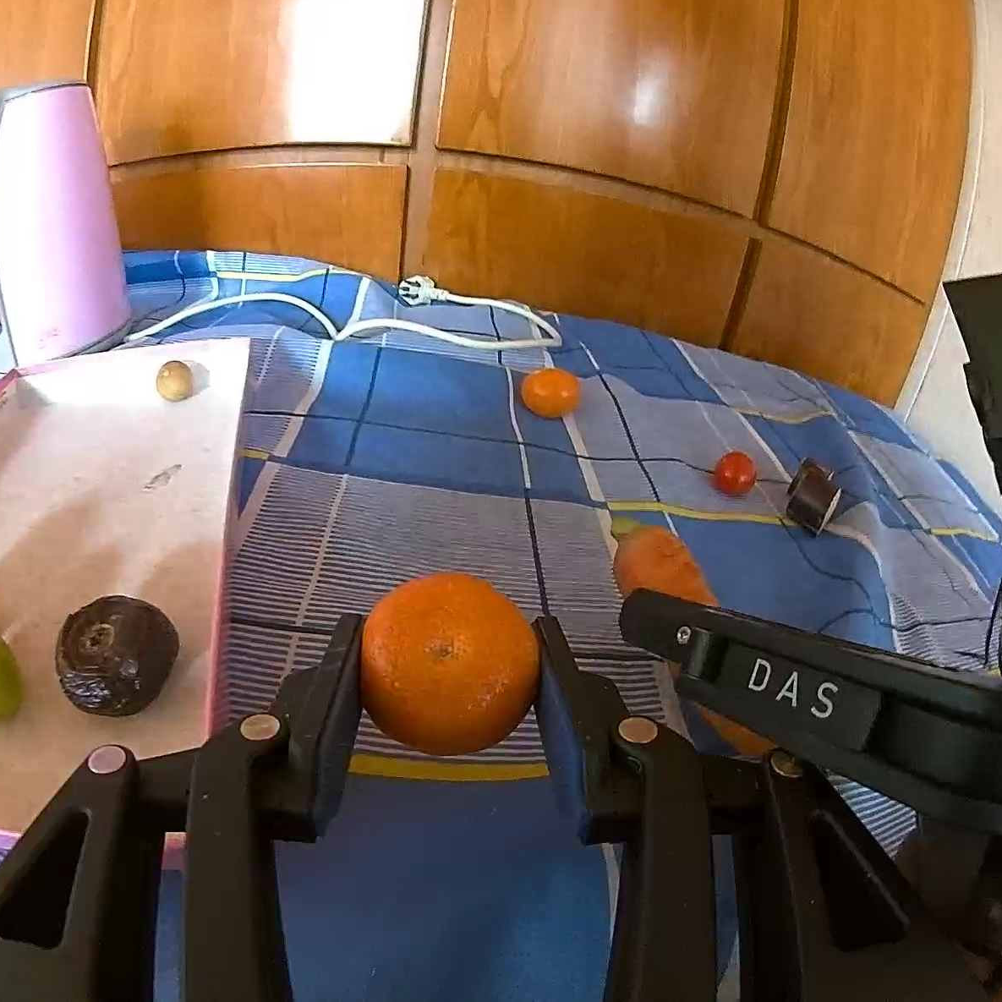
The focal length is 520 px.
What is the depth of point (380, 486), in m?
0.260
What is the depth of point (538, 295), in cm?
53.1
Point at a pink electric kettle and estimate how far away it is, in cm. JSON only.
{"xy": [44, 248], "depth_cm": 26.9}
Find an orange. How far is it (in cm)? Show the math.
Pixel: (448, 652)
Endpoints: (361, 663), (539, 663)
Apparent size = 539 − 361 = 178 px
Physical size ≈ 3.7 cm
Distance from the camera = focal length × physical size / apparent size = 520 × 3.7 / 178 = 10.8 cm
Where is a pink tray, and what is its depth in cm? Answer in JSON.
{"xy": [72, 488], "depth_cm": 21.8}
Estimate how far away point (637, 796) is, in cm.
6.5
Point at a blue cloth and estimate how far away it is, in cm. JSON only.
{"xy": [396, 457], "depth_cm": 28.3}
